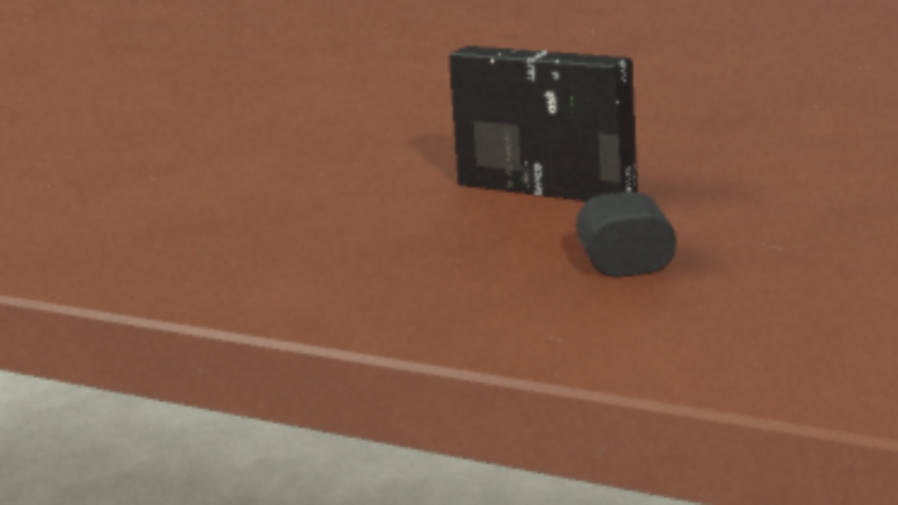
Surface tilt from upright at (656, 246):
0°
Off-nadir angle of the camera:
70°
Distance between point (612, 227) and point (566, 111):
8.9 cm
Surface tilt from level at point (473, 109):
90°
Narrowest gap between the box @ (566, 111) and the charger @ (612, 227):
2.9 cm
